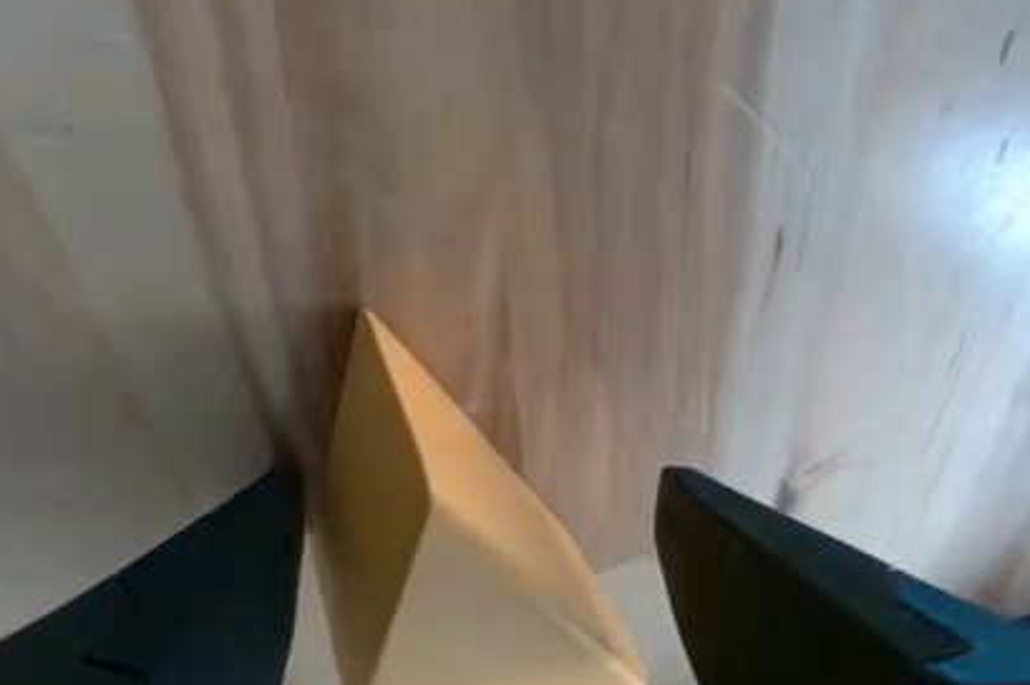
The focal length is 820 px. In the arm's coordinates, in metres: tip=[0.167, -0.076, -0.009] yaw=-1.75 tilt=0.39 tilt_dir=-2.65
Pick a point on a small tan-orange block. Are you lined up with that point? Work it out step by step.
Small tan-orange block: at (447, 550)
Going straight down, the gripper lands at: (489, 505)
Gap right in the image ≈ -0.012 m
Gap up in the image ≈ 0.018 m (measured parallel to the ground, though from here the point appears below the landing spot)
Image right, in the arm's axes = (cos(yaw), sin(yaw)) = (cos(-1.75), sin(-1.75)) = (-0.178, -0.984)
Image up, in the arm's axes = (-sin(yaw), cos(yaw)) = (0.984, -0.178)
Move = gap right × image right + gap up × image up = -0.012 × (-0.178, -0.984) + 0.018 × (0.984, -0.178) = (0.020, 0.009) m
New position = tip + move = (0.167, -0.076) + (0.020, 0.009) = (0.187, -0.067) m
Length of the move = √(0.020² + 0.009²) = 0.022 m
Lined up (within 0.02 m)? 0.022 ≥ 0.02, so no
